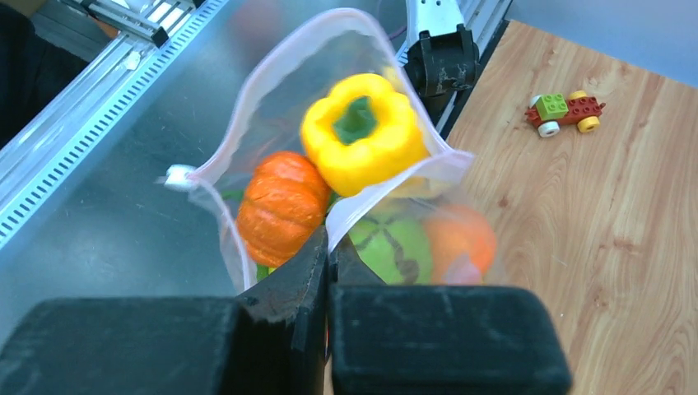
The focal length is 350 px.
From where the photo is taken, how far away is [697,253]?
0.475 metres

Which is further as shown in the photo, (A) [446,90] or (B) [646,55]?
(B) [646,55]

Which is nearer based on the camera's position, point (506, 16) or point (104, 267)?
point (104, 267)

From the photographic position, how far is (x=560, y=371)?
31 mm

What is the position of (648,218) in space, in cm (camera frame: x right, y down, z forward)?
(42.8, 3.2, 49.3)

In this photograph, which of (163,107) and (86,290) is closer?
(86,290)

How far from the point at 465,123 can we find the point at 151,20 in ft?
1.939

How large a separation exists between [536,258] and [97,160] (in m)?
0.661

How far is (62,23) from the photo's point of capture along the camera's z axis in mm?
1604

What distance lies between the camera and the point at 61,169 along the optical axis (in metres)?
0.537

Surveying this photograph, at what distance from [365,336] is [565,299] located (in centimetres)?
52.6

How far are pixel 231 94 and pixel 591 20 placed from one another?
2.092ft

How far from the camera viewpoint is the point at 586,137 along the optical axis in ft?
1.780

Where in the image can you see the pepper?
(362,132)

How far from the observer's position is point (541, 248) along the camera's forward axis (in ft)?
1.578

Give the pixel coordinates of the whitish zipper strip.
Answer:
[374, 194]

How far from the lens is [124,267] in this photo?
481 millimetres

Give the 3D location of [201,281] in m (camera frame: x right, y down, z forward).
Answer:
(-0.194, 0.115, 0.473)

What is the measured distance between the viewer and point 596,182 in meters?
0.515
